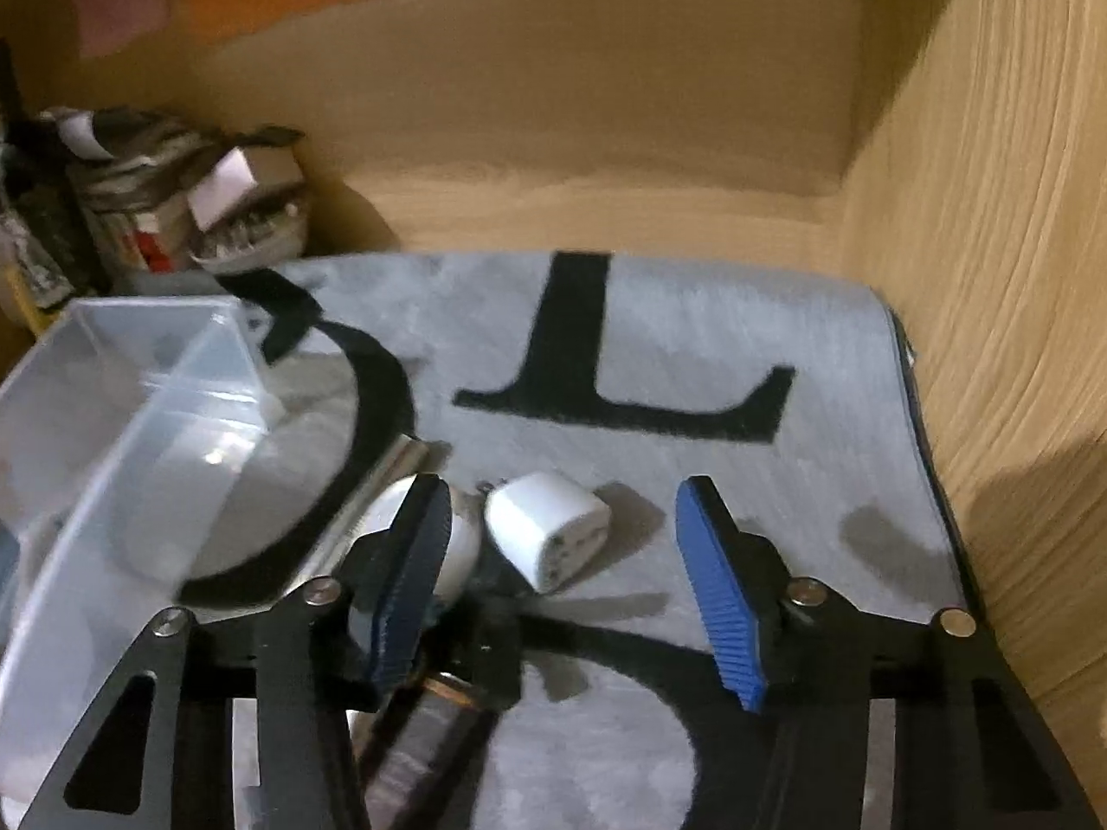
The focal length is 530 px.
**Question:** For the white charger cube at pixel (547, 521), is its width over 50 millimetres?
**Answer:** No.

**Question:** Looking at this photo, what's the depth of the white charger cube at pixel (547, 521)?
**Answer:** 6.9 inches.

